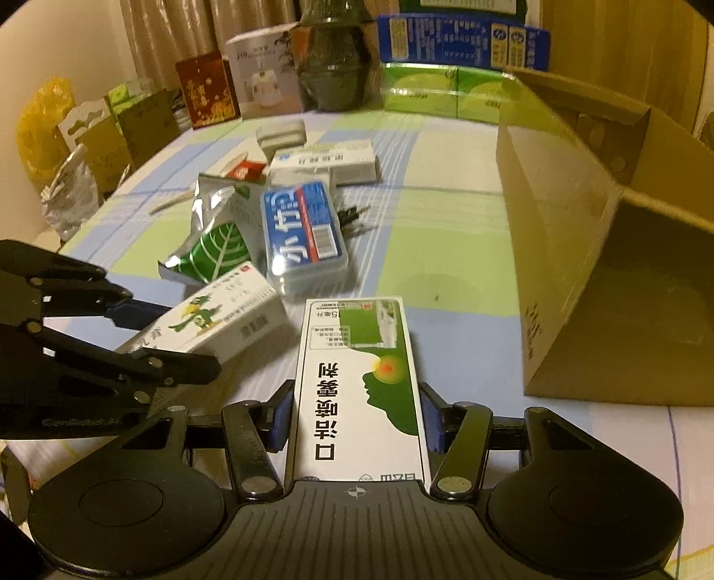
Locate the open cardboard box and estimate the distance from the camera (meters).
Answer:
[580, 268], 0.110 meters

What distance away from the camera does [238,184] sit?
29.6 centimetres

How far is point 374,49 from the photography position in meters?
0.473

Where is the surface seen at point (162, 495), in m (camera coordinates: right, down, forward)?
(-0.036, 0.035, 0.047)

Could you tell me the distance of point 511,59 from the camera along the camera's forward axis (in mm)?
367

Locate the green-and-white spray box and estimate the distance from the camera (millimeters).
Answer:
(359, 388), 128 millimeters

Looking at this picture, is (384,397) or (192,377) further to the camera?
(192,377)

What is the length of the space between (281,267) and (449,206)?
181mm

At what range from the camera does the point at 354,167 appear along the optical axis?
336mm

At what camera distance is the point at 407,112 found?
50.9 cm

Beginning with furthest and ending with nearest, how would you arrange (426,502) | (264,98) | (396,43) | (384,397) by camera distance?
(264,98) → (396,43) → (384,397) → (426,502)

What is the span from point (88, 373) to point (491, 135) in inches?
21.28

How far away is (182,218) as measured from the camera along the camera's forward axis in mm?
347

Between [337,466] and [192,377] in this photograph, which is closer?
[337,466]

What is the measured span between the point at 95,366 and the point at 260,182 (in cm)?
32.0

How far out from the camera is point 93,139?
0.847 meters

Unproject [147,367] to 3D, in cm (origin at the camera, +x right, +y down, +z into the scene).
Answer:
(-9.3, 2.7, 12.7)

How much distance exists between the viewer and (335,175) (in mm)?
342

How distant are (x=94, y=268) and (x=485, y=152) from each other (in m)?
0.446
